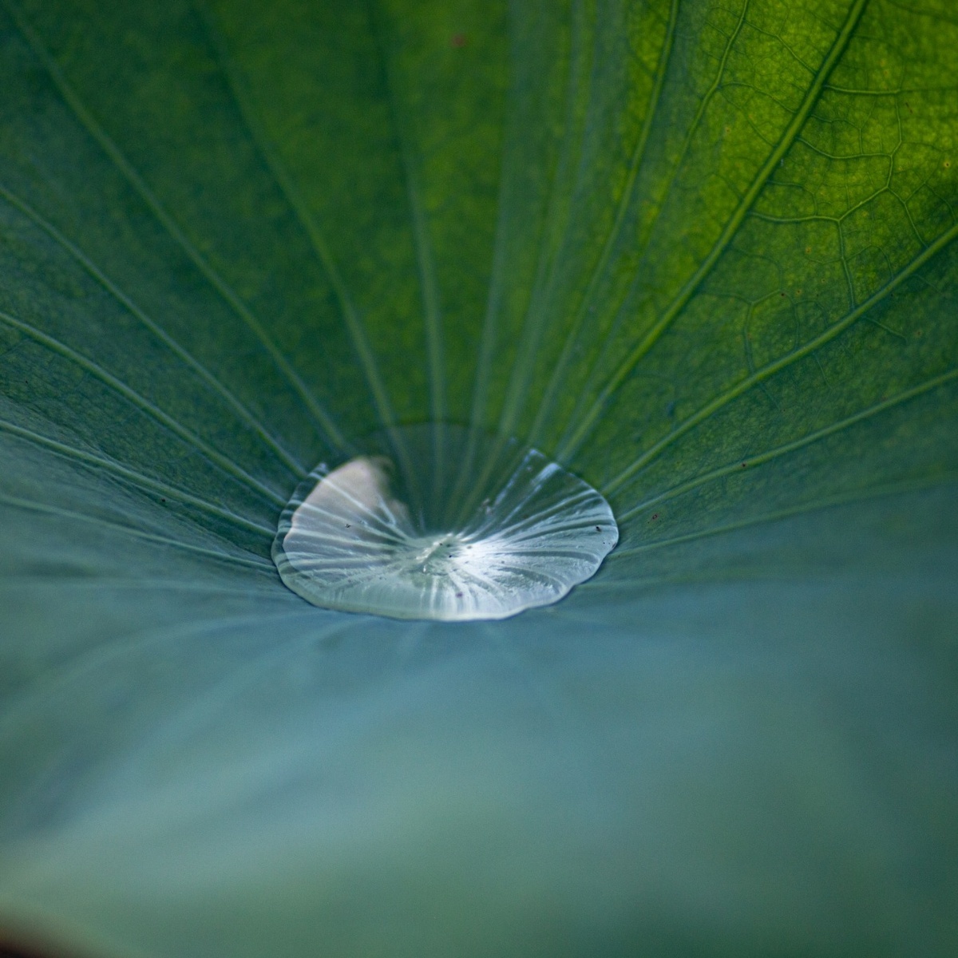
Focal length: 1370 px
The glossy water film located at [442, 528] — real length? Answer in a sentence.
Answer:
My estimate is 5.9 cm.
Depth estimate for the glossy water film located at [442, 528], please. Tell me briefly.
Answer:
Close to 24.5 cm.
